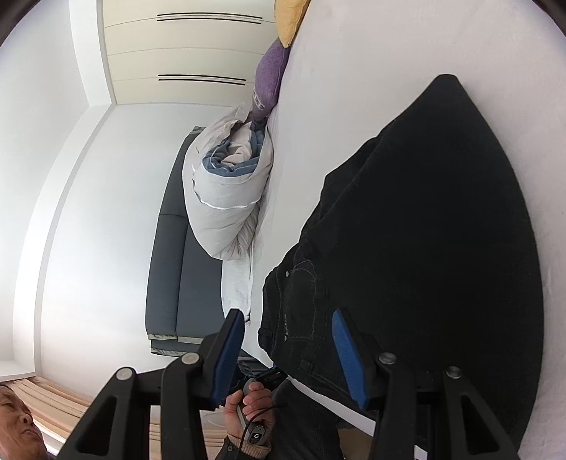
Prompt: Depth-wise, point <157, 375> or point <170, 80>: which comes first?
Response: Point <157, 375>, by the look of it.

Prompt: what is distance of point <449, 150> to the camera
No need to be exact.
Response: Close to 10 centimetres.

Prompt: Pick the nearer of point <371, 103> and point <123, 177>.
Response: Point <371, 103> is nearer the lens.

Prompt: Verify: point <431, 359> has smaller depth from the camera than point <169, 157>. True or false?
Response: true

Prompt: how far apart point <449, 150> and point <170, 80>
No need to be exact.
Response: Best guess: 244 centimetres.

